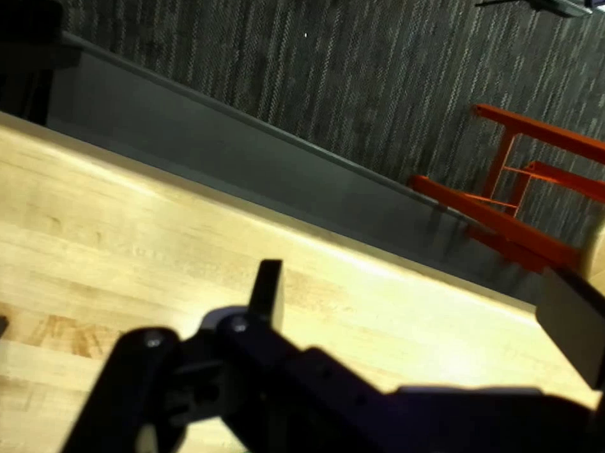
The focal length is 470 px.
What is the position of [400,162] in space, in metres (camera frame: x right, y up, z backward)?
(0.298, 0.196, -1.414)

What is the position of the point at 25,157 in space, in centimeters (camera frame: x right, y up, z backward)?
(-16.2, 4.0, -28.5)

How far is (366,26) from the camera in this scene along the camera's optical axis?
4.118 ft

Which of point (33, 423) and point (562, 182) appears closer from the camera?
point (33, 423)

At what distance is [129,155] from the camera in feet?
4.165

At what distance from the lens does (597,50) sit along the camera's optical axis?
140.8cm

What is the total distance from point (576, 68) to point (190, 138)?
1190mm

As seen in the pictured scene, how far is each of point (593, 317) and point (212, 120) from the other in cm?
123.2

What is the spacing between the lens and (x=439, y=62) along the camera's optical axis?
1.328 m

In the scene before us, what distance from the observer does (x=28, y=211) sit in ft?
0.966

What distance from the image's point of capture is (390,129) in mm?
1373

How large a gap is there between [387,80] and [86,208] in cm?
115.9

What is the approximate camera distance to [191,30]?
1.188 m

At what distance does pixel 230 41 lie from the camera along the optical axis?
3.970 ft

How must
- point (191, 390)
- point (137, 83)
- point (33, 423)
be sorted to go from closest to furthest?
point (191, 390)
point (33, 423)
point (137, 83)

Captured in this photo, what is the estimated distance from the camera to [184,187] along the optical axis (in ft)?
1.036

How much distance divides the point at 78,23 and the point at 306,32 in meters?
0.552

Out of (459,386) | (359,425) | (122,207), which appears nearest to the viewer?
(359,425)

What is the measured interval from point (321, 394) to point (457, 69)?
1425 mm

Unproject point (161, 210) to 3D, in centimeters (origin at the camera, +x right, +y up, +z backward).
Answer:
(-9.1, 1.1, -31.0)

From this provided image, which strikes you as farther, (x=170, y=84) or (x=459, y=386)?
(x=170, y=84)

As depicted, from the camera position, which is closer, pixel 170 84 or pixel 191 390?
pixel 191 390

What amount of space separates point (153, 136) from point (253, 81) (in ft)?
0.995
